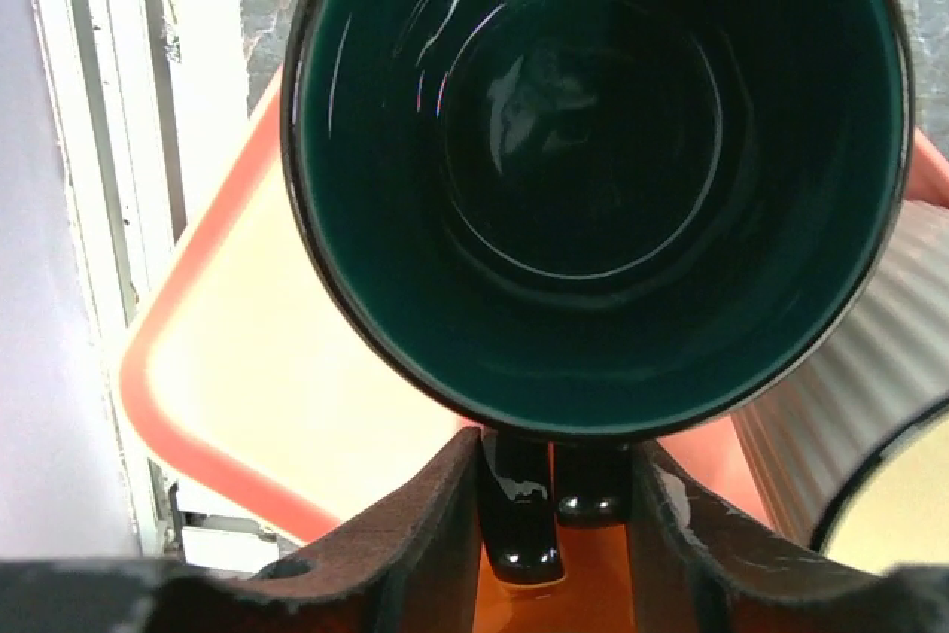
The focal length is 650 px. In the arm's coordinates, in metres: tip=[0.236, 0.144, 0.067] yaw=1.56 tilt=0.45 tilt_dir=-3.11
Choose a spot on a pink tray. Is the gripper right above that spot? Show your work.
Pink tray: at (218, 373)
Going straight down, the gripper lands at: (552, 439)
Gap right in the picture ≈ -0.107 m
Gap up in the picture ≈ -0.009 m (measured parallel to the ground, though from here the point appears above the landing spot)
Picture right, in the arm's axes = (cos(yaw), sin(yaw)) = (cos(1.56), sin(1.56)) = (0.011, 1.000)
Picture up, in the arm's axes = (-sin(yaw), cos(yaw)) = (-1.000, 0.011)
Move = gap right * picture right + gap up * picture up = -0.107 * (0.011, 1.000) + (-0.009) * (-1.000, 0.011) = (0.008, -0.107) m
Goal = tip + move = (0.236, 0.144) + (0.008, -0.107) = (0.244, 0.037) m
Length of the move = sqrt(0.008^2 + (-0.107)^2) = 0.107 m
Lined up (within 0.02 m)? 0.107 >= 0.02, so no
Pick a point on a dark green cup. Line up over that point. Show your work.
Dark green cup: at (590, 194)
Going straight down, the gripper lands at: (552, 439)
Gap right in the picture ≈ 0.009 m
Gap up in the picture ≈ 0.051 m
Picture right, in the arm's axes = (cos(yaw), sin(yaw)) = (cos(1.56), sin(1.56)) = (0.011, 1.000)
Picture up, in the arm's axes = (-sin(yaw), cos(yaw)) = (-1.000, 0.011)
Move = gap right * picture right + gap up * picture up = 0.009 * (0.011, 1.000) + 0.051 * (-1.000, 0.011) = (-0.051, 0.010) m
Goal = tip + move = (0.236, 0.144) + (-0.051, 0.010) = (0.185, 0.154) m
Length of the move = sqrt((-0.051)^2 + 0.010^2) = 0.052 m
Already lined up (within 0.02 m)? 0.052 >= 0.02, so no
